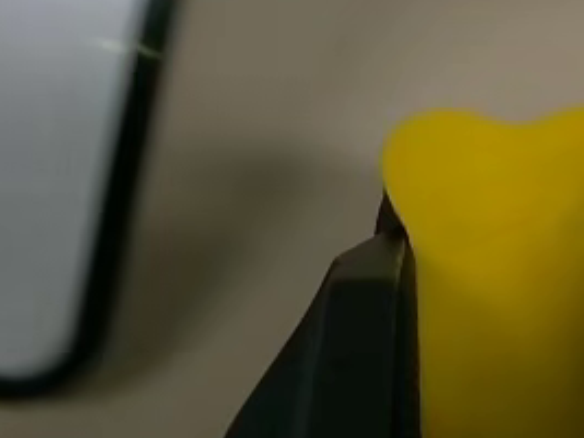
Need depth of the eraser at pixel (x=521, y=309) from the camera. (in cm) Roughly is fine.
9 cm
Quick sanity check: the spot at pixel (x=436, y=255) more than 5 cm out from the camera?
yes
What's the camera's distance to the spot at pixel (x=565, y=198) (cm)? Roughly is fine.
9 cm
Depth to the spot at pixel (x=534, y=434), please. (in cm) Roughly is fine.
8 cm
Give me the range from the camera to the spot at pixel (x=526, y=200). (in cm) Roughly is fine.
9 cm
